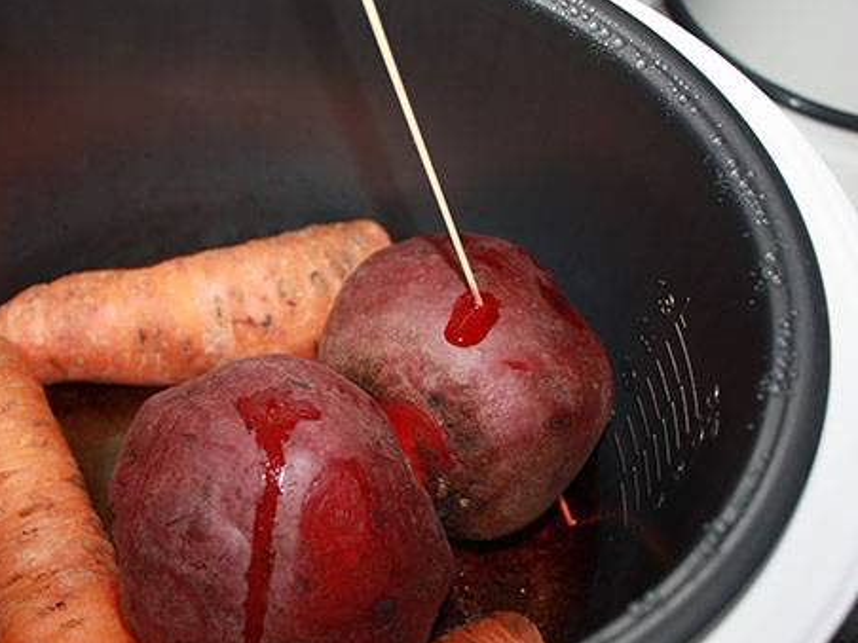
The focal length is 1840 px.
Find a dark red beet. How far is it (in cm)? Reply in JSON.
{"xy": [475, 376], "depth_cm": 51.2}
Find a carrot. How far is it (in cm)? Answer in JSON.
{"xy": [188, 308], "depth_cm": 58.1}
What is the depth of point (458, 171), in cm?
57.7
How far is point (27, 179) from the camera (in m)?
0.578
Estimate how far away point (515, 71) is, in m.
0.550
